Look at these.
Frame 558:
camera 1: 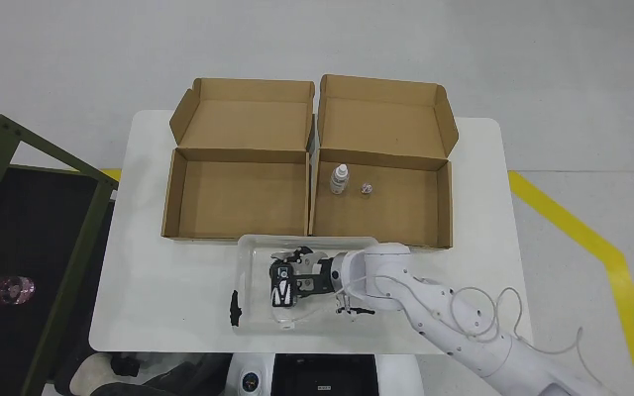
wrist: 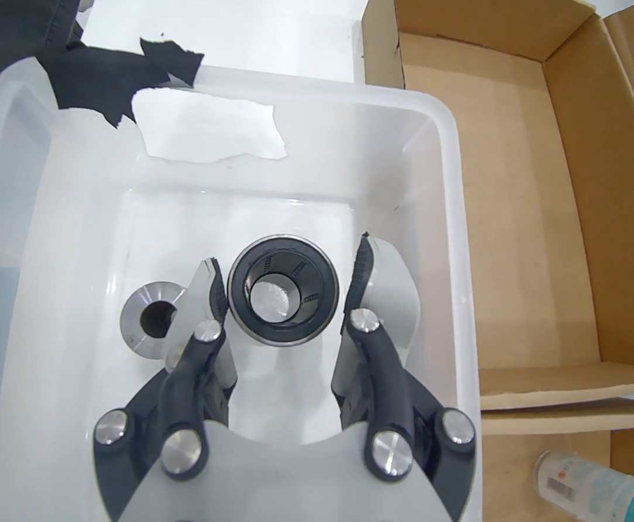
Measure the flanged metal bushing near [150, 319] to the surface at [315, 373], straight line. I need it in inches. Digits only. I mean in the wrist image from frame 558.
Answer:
4.4
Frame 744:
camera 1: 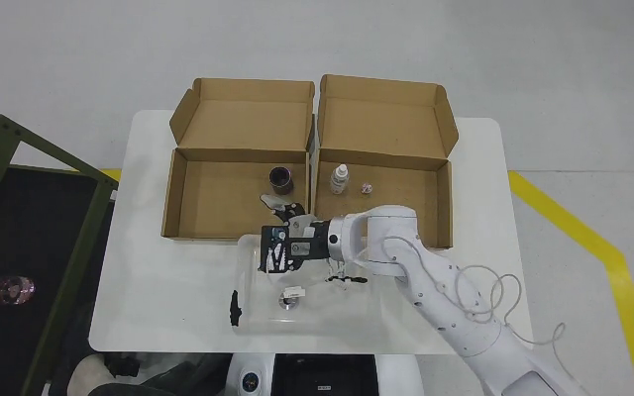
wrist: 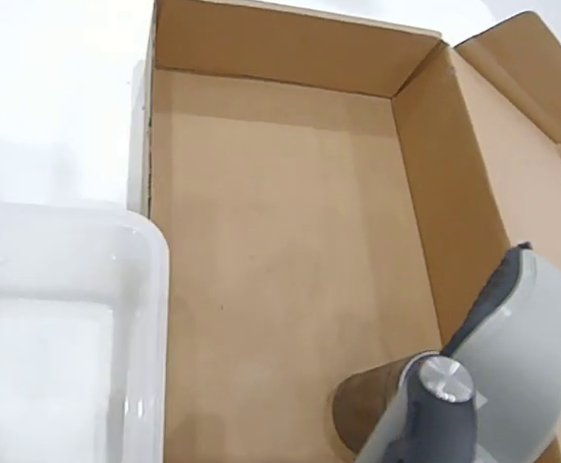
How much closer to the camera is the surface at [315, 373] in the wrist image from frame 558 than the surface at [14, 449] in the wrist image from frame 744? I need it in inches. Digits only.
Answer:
1.6
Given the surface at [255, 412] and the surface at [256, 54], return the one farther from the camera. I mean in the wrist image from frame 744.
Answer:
surface at [256, 54]
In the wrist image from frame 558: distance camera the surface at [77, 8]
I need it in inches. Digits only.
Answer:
12.1
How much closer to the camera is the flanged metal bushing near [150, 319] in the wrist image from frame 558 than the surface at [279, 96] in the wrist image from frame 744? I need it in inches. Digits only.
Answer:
9.9
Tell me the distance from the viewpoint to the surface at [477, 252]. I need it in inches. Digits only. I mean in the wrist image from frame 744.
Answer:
13.1
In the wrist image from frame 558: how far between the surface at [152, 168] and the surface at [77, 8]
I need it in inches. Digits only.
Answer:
14.1
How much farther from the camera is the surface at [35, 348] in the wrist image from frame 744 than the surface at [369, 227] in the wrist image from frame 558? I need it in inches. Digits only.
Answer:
1.9
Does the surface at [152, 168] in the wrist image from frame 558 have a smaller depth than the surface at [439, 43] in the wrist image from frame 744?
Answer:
yep
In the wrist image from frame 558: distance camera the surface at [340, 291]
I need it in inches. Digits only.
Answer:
8.1
